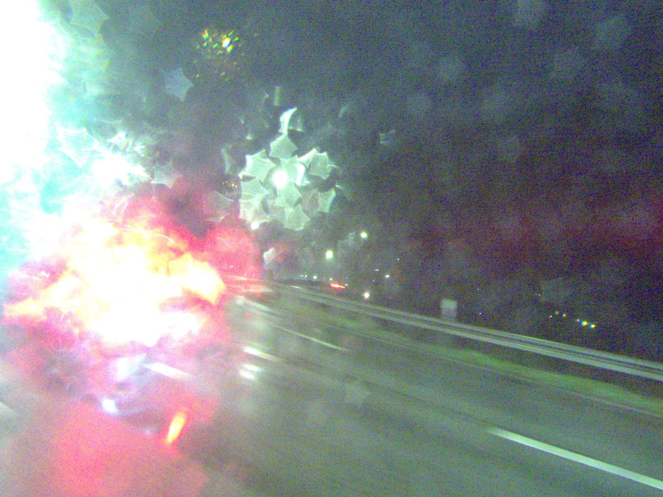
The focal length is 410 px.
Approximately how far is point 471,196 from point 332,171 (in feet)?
36.1

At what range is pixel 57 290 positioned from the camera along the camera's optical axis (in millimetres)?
5035

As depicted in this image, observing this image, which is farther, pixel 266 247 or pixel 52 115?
pixel 266 247

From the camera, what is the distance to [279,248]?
28942 millimetres

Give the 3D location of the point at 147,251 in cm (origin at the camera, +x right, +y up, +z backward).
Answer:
(-210, -4, -474)

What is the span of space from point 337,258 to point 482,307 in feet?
37.8

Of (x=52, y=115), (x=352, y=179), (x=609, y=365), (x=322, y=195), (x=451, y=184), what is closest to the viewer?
(x=609, y=365)

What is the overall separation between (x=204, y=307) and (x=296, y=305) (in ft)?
29.6

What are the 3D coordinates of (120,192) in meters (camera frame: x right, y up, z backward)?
(-1.51, 0.38, -2.99)

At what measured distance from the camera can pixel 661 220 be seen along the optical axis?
104 feet

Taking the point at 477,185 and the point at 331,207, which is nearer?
the point at 477,185

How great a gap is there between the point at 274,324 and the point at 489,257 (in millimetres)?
17000

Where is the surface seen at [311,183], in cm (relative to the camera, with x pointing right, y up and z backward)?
(-169, 530, -3498)

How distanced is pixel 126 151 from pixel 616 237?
945 inches

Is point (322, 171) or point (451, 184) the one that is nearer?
point (451, 184)

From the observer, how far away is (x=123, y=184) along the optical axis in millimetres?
2804

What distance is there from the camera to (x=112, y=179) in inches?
133

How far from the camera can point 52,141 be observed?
53.8 feet

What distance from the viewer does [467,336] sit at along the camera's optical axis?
929 centimetres

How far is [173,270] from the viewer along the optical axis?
5.07 meters

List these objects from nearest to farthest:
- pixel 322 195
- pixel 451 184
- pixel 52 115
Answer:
pixel 52 115, pixel 451 184, pixel 322 195

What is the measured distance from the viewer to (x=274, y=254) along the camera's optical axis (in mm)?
33646

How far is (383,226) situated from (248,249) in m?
9.66
